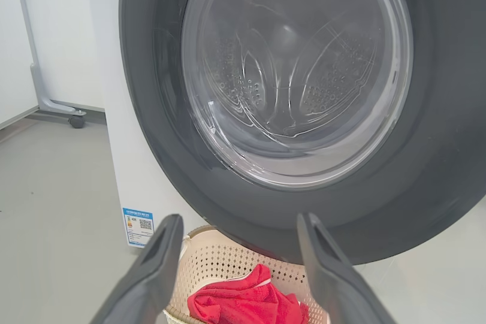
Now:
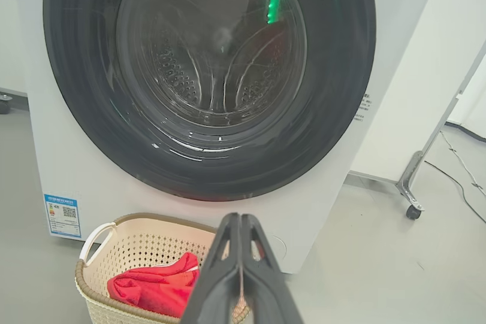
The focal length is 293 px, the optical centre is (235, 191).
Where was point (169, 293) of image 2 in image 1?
[246, 310]
